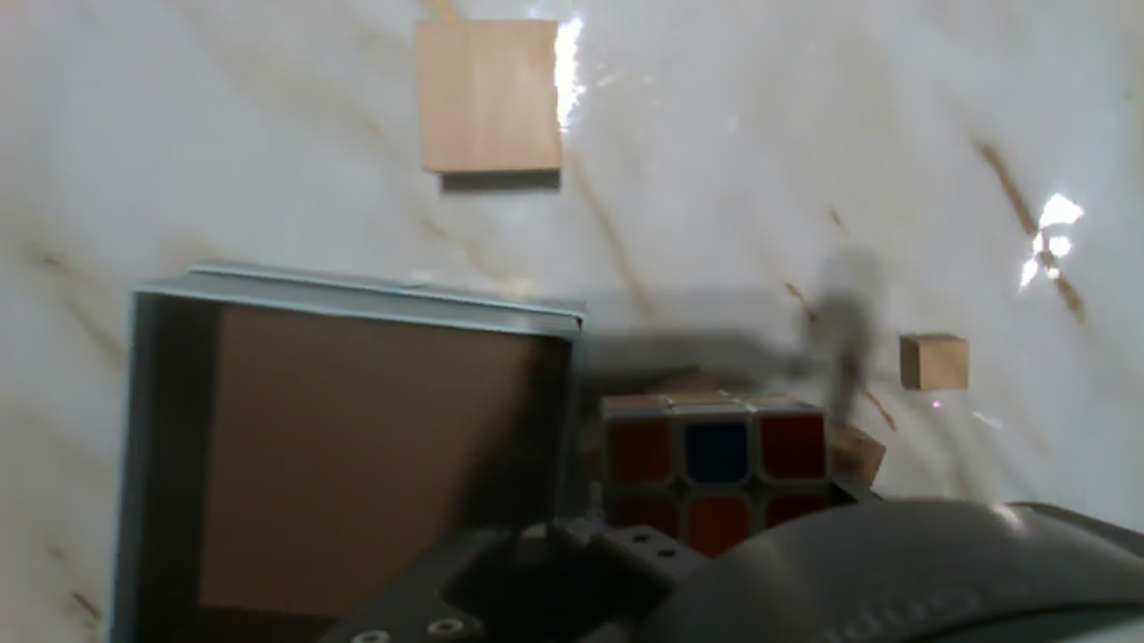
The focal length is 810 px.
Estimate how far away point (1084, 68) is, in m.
0.334
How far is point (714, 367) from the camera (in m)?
0.346
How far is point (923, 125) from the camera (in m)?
0.334
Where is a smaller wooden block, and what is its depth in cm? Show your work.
Pixel: (935, 354)
Edges: (933, 334), (933, 390)
Size in the image = 390 − 334 = 56 px
Physical size ≈ 2.3 cm
Depth = focal length × physical size ÷ size in the image = 810 × 2.3 ÷ 56 = 33.3 cm
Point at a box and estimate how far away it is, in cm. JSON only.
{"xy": [351, 404], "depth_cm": 33.9}
